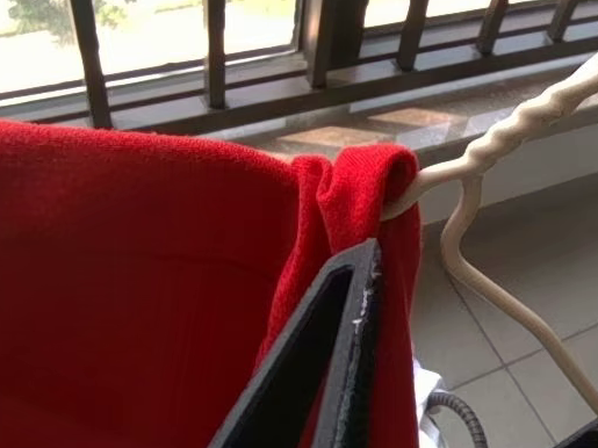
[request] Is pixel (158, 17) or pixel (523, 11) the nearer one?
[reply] Pixel (158, 17).
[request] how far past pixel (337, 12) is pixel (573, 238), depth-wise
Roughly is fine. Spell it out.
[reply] Thirty-six centimetres.
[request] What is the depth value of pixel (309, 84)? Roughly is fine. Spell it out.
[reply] Ninety-nine centimetres.
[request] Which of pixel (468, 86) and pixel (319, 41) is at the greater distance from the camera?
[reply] Pixel (468, 86).
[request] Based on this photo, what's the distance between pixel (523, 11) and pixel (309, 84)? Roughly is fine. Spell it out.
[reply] Thirty-nine centimetres.
